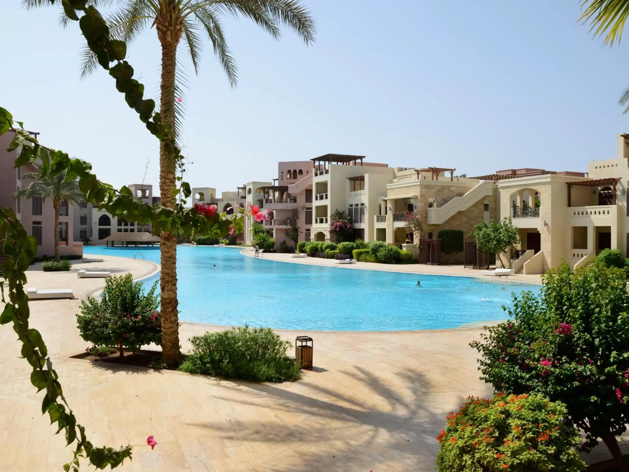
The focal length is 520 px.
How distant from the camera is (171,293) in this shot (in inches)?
379

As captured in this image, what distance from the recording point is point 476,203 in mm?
40198

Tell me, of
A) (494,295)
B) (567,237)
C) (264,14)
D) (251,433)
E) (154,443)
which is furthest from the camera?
(567,237)

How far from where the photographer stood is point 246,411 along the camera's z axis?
7384mm

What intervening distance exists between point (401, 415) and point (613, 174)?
92.8 feet

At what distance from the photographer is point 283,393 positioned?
831 cm

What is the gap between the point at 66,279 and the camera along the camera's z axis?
2682 cm

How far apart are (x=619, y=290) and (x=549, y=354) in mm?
1075

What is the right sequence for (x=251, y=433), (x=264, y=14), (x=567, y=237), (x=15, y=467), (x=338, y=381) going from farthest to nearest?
(x=567, y=237)
(x=264, y=14)
(x=338, y=381)
(x=251, y=433)
(x=15, y=467)

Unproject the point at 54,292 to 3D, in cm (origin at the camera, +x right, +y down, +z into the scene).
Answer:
(-950, 205, 1903)

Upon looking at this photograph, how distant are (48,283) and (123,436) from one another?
69.4ft

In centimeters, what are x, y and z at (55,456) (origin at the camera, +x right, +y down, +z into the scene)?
(-292, 248, 588)

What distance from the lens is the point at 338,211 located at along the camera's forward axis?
50.0 meters

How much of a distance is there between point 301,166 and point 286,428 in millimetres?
56027

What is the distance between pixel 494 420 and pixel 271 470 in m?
2.42

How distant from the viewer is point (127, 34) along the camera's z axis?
12071mm

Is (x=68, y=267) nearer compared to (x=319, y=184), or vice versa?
(x=68, y=267)

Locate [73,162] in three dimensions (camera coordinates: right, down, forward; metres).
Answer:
(-0.95, -0.29, 2.06)

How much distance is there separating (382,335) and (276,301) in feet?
34.6

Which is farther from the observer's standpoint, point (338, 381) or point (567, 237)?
point (567, 237)

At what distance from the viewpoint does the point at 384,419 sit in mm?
7291

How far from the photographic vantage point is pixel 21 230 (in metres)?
1.68

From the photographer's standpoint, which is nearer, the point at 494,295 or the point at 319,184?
the point at 494,295
